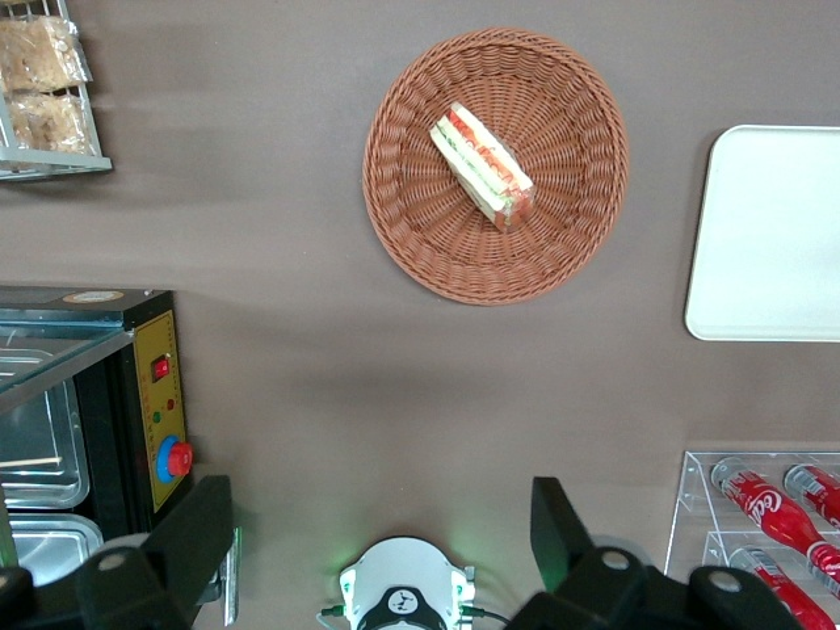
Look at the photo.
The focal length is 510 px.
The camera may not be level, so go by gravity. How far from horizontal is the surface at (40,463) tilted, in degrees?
2

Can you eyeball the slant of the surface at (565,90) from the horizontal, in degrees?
59

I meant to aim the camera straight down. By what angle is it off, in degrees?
15

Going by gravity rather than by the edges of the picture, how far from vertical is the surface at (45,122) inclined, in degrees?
75

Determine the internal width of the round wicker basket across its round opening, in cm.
27.4

